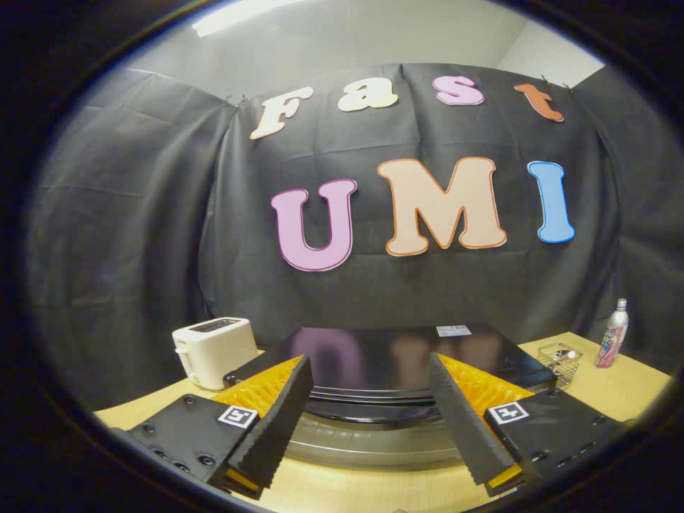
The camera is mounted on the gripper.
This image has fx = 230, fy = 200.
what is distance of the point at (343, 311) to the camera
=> Roughly 70.5 centimetres.
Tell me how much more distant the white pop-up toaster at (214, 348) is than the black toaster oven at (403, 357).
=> Roughly 18.7 centimetres.
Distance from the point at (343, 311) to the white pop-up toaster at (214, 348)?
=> Roughly 40.6 centimetres.
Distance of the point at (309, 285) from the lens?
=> Roughly 74.4 centimetres.
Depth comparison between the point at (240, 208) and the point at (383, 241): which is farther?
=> The point at (240, 208).
